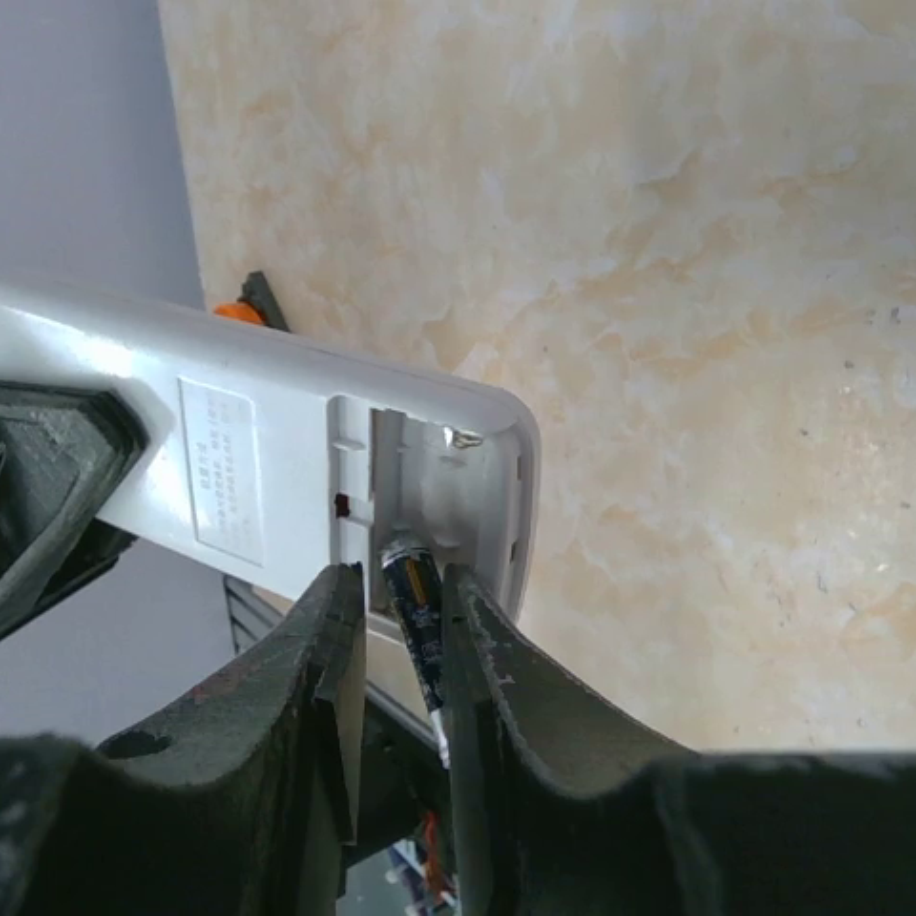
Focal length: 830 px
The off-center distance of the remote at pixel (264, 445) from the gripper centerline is 1.0 in left.
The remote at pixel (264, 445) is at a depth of 6.0 in.
